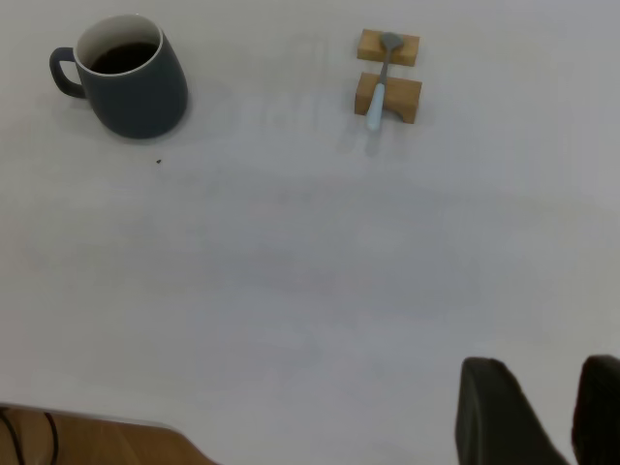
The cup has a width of 3.6 in.
